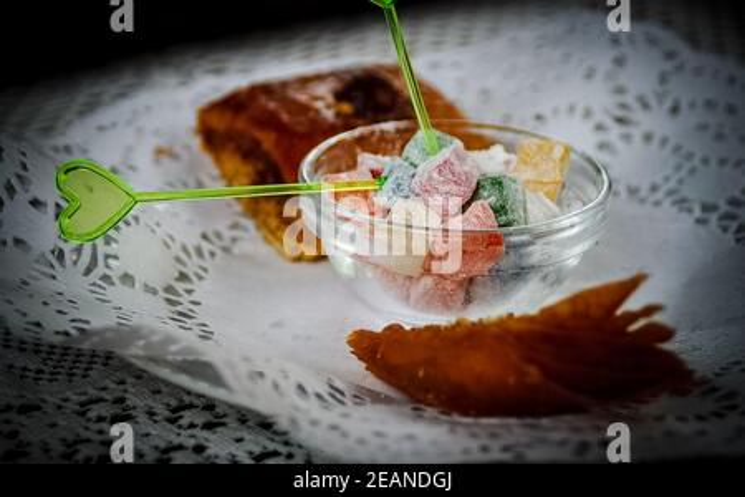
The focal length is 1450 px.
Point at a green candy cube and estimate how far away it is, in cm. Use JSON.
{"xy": [421, 146], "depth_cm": 35.8}
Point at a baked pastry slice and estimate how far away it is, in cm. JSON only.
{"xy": [297, 128], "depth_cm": 41.8}
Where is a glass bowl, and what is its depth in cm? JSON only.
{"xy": [436, 290], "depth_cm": 34.8}
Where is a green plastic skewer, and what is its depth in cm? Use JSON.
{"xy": [120, 199], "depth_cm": 34.5}
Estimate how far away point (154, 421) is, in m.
0.323
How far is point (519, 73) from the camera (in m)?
0.477
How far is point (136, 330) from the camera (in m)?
0.349
